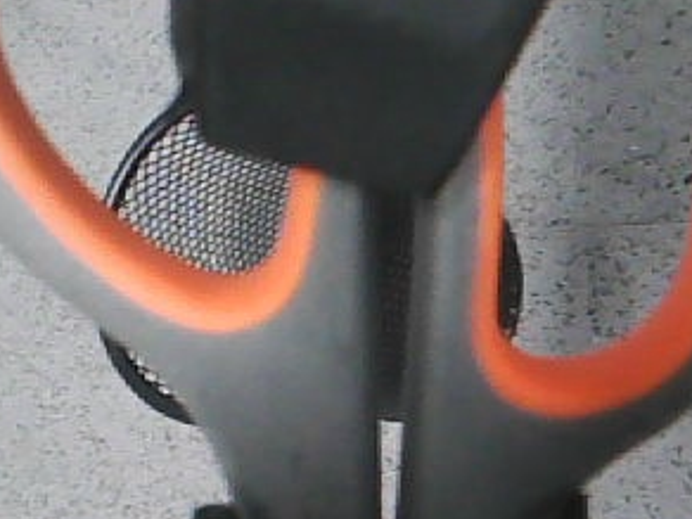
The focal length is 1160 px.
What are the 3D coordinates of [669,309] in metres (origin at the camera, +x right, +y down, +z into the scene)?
(0.030, 0.005, 0.107)

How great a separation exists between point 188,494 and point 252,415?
0.313 metres

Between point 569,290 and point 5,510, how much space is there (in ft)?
0.790

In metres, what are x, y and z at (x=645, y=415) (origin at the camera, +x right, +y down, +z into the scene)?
(0.028, 0.014, 0.107)

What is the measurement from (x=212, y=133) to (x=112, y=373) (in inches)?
14.04

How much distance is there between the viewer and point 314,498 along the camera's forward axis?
10.9 cm

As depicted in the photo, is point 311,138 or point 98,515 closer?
point 311,138

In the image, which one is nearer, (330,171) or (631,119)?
(330,171)

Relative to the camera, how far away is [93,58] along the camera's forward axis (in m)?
0.470

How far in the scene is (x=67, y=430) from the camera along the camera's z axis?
0.444m

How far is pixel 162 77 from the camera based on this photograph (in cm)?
44.8

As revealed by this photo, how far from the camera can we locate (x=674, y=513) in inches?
12.57

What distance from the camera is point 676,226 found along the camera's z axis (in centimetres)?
33.2

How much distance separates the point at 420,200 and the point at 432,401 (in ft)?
0.062

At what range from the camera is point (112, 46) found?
46.5cm

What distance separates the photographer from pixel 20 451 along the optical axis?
45.6cm

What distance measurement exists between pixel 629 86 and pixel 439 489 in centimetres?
26.1

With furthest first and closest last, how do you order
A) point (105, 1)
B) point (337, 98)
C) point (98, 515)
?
point (105, 1), point (98, 515), point (337, 98)

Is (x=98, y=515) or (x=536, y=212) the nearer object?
(x=536, y=212)

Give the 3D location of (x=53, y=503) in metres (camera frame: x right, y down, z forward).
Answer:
(-0.109, 0.091, 0.442)

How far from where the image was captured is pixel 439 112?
0.088m

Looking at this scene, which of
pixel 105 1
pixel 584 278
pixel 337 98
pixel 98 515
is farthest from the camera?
pixel 105 1
